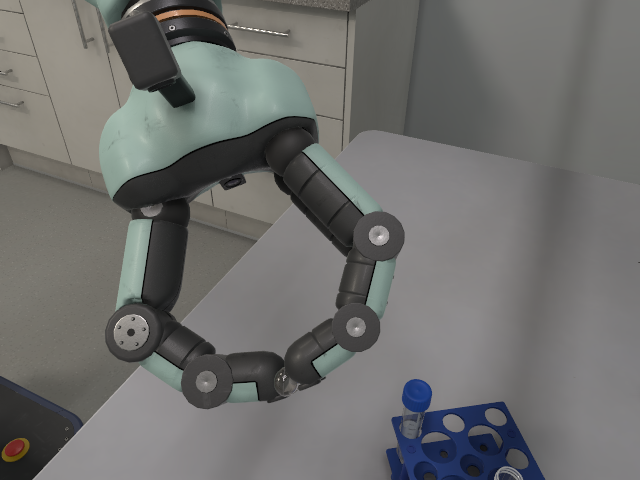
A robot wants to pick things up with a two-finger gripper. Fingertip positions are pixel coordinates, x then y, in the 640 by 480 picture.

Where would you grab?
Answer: [[384, 407], [440, 423]]

